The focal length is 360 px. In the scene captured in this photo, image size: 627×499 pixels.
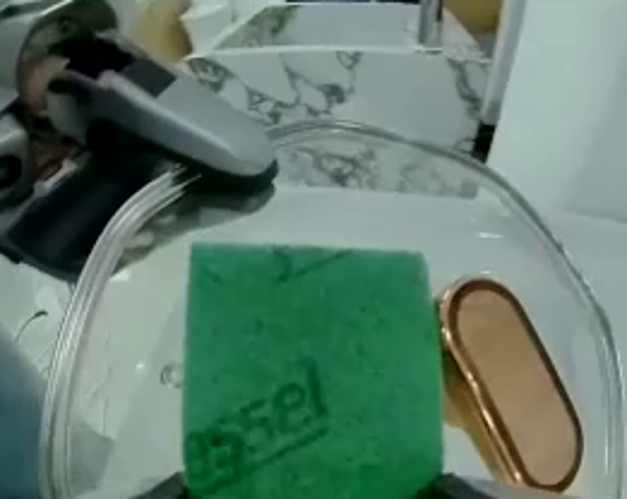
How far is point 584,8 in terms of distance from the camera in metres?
0.224

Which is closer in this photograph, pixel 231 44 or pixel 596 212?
pixel 596 212

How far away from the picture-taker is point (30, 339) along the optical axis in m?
1.105

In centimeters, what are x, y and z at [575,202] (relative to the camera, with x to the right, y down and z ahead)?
(21.8, -4.5, 26.8)

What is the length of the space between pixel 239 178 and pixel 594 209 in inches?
11.97

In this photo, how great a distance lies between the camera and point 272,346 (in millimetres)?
98

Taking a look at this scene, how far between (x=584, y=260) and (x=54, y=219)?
0.997ft

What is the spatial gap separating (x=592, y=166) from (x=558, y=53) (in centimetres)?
11.5

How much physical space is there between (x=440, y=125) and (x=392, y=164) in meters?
0.103

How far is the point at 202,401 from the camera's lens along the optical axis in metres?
0.092

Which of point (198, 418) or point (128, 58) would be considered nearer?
point (198, 418)

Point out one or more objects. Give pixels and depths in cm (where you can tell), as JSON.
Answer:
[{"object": "lid", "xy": [560, 344], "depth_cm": 21.1}, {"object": "knob", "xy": [510, 380]}, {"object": "sponge", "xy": [311, 488], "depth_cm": 8.6}]

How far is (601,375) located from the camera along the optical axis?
20.3 cm

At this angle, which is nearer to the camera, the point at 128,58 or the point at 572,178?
the point at 128,58

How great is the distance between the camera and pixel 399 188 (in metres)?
0.644

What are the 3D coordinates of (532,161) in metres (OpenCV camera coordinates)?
(0.218, -0.093, 0.333)

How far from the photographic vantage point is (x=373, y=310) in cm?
10.2

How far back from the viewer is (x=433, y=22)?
2.025 feet
